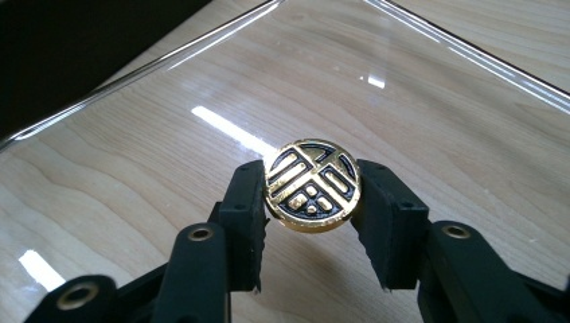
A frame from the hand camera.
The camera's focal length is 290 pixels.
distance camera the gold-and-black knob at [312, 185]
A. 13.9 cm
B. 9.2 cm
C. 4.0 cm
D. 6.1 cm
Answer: B.
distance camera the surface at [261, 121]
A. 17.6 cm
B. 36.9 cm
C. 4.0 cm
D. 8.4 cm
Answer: A.
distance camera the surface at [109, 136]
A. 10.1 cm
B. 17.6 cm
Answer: B.
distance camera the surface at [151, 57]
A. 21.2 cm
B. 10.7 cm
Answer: A.
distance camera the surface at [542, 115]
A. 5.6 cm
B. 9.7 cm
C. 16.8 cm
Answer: C.
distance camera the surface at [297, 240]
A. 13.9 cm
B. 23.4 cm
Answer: A.
